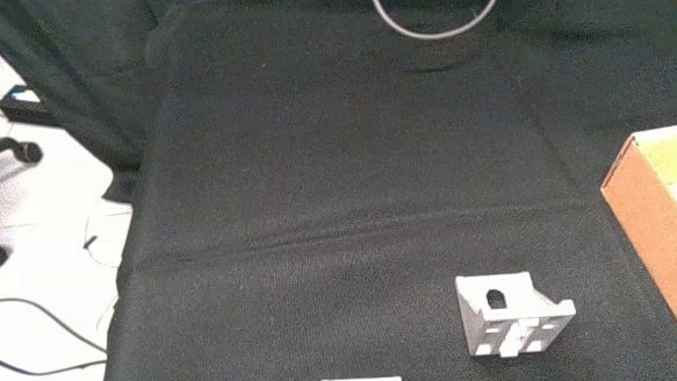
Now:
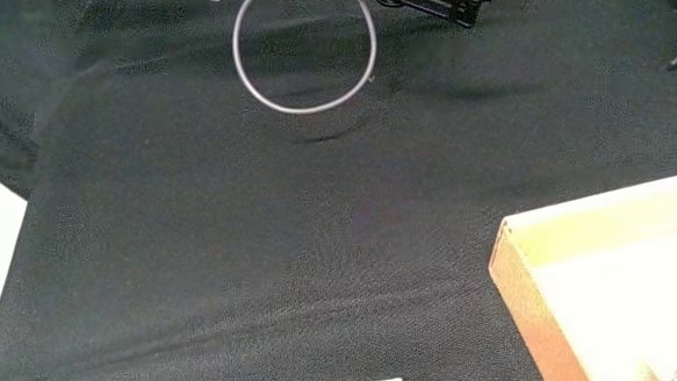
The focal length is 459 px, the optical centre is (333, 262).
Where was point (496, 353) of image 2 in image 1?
[607, 260]
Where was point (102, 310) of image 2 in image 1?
[238, 205]
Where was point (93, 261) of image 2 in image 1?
[225, 165]
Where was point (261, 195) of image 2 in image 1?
[378, 116]
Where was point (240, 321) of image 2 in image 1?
[367, 220]
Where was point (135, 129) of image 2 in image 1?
[251, 53]
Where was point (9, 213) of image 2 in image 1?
[66, 158]
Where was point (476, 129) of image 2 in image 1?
[583, 68]
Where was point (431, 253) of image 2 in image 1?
[542, 174]
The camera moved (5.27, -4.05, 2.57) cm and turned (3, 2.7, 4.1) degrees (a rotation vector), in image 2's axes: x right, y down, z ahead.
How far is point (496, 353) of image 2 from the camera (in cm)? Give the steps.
In image 1: (607, 260)
Lens distortion: small
Without the rotation = (607, 260) rotated by (-3, -2.7, -4.1) degrees = (579, 265)
Parallax in y = 265 - 353 = -88 px
Pixels from centre = 265 - 262 = 3 px
Depth = (focal length * move down - pixels from centre * move ahead) / parallax = (459 * (-4.05) - 3 * 2.57) / (-88) = (-1858.95 - 7.71) / (-88) = -1866.66 / (-88) = 21.2 cm
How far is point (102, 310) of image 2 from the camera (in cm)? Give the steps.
In image 1: (238, 205)
Lens distortion: small
Without the rotation = (238, 205) rotated by (-3, -2.7, -4.1) degrees = (213, 236)
Parallax in x = 213 - 102 = 111 px
Pixels from centre = 213 - 333 = -120 px
Depth = (focal length * move right - pixels from centre * move ahead) / parallax = (459 * 5.27 - (-120) * 2.57) / 111 = (2418.93 - (-308.4)) / 111 = 2727.33 / 111 = 24.6 cm
